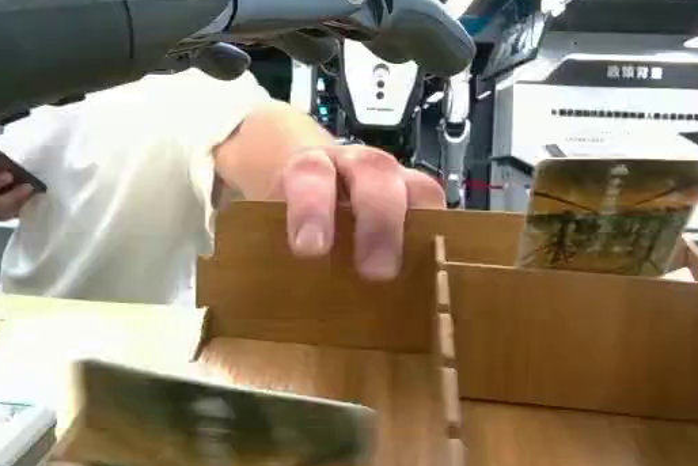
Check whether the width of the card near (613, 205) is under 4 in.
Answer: Yes.
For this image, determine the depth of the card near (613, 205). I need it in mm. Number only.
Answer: 196
